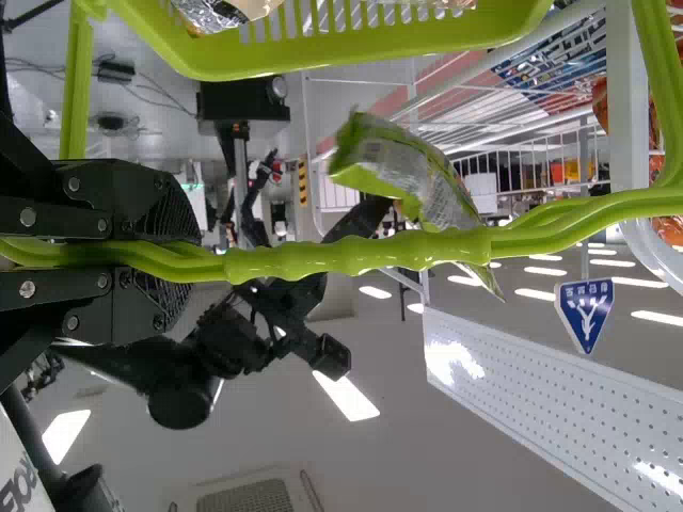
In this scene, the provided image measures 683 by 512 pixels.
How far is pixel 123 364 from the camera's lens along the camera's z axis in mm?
483

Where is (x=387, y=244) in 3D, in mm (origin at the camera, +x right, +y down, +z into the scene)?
(17, -2, 147)

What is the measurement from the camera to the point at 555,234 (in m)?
0.149

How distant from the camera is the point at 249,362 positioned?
493 mm

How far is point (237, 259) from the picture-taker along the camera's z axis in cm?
15.0

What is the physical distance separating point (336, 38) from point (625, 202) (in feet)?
0.767

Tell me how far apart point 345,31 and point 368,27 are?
0.017m

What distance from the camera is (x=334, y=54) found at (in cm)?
30.7

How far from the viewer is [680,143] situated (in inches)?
6.01

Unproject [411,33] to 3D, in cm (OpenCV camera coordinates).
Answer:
(5.0, -15.5, 29.5)

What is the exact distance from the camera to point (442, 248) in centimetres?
14.5

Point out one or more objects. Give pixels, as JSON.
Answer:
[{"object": "perforated panel", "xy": [534, 400]}]

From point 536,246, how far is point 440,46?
0.204m

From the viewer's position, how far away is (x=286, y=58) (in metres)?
0.311
